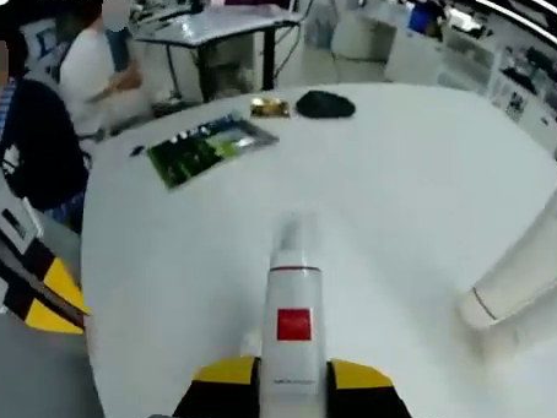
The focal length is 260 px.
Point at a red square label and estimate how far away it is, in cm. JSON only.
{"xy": [291, 332], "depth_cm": 10.7}
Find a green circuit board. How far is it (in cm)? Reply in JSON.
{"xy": [209, 147], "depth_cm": 32.3}
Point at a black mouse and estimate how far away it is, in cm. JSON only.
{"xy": [325, 104], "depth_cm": 38.3}
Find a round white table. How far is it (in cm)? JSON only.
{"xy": [403, 216], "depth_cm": 28.2}
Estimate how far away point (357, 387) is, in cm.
8.2
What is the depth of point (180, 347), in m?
0.18
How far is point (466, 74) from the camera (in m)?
1.22
